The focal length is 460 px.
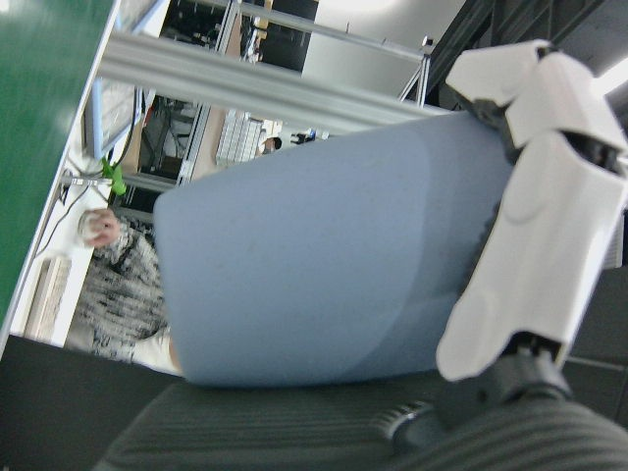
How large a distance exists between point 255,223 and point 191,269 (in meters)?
0.03

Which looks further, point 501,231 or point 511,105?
point 511,105

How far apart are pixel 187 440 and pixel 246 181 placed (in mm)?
113

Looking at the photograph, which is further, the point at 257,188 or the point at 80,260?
the point at 80,260

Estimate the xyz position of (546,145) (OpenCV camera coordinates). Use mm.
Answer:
(80, -32, 157)

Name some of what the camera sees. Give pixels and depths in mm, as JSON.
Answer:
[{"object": "cup", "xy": [325, 259], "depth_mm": 188}]

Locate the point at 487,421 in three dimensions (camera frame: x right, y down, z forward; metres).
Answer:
(0.036, 0.038, 0.094)

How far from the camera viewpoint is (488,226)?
0.13 metres

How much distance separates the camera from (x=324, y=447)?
0.379 ft

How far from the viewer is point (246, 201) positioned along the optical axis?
0.20 meters

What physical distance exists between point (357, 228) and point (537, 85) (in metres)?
0.09

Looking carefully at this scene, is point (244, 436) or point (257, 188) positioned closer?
point (244, 436)

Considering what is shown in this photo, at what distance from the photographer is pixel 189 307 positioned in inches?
7.84

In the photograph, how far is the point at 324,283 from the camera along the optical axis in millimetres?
189

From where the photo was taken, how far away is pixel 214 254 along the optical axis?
0.19 m

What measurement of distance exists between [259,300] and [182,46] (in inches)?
19.49

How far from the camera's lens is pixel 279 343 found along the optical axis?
197mm

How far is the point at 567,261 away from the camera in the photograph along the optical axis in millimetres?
139
